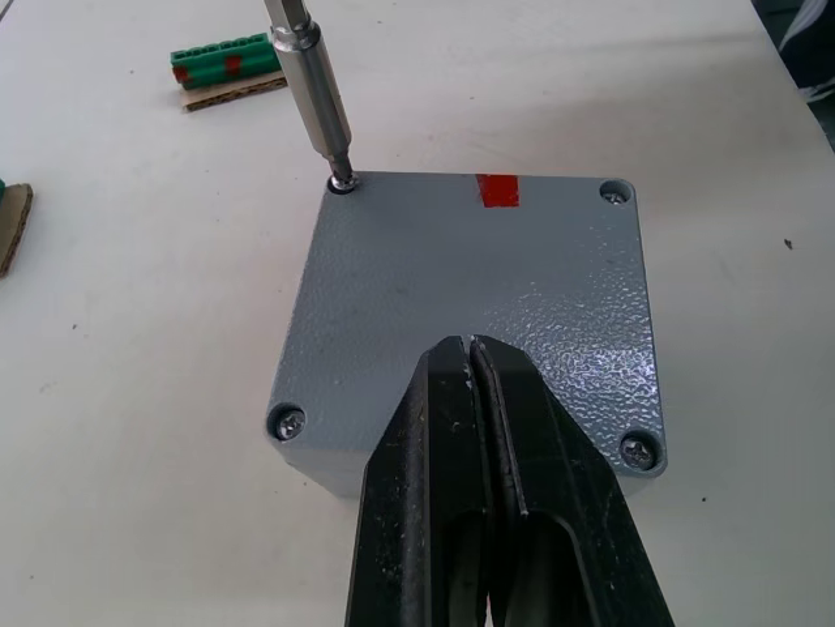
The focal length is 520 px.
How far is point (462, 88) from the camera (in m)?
0.23
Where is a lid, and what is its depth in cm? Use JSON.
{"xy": [484, 281], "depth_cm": 11.2}
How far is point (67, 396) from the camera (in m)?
0.16
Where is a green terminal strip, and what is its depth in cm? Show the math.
Location: (226, 58)
Opposite edges: (220, 41), (229, 82)
Apparent size = sqrt((229 - 220)^2 + (82 - 41)^2) = 42 px
Real size: about 1.8 cm
Distance = focal length * real size / apparent size = 520 * 1.8 / 42 = 22.3 cm
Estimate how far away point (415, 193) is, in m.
0.13
